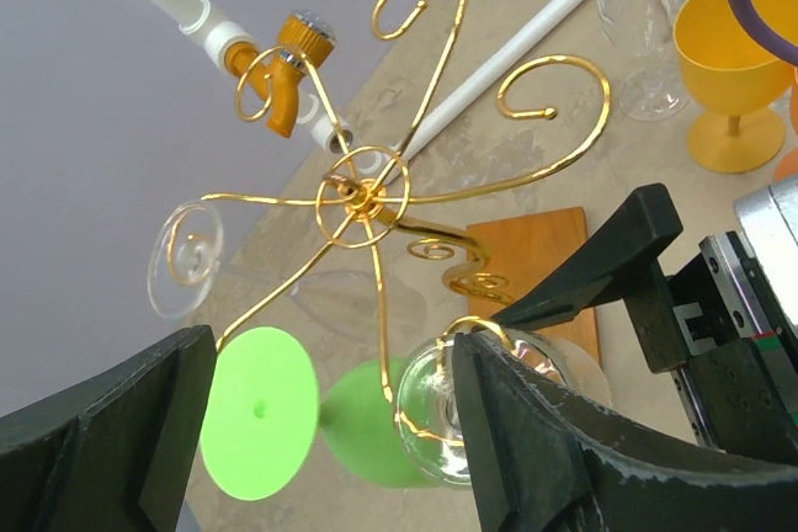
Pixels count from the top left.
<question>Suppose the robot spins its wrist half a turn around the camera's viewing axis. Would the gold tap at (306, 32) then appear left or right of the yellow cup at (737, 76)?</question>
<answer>Right</answer>
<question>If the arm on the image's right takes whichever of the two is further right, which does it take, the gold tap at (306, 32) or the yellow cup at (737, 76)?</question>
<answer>The yellow cup</answer>
